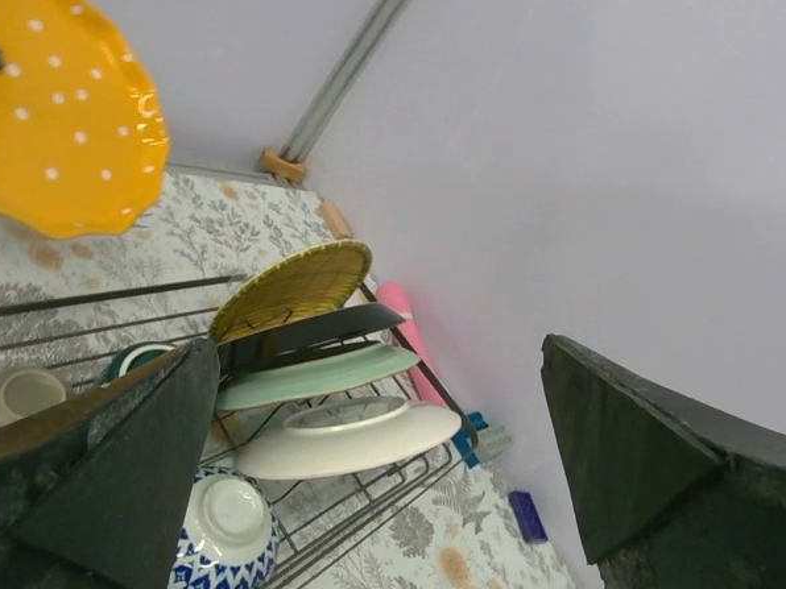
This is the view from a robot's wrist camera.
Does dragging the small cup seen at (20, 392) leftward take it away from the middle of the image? yes
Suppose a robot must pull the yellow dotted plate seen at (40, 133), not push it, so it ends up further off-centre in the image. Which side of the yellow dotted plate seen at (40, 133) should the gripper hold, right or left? left
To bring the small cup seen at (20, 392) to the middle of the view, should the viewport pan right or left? left
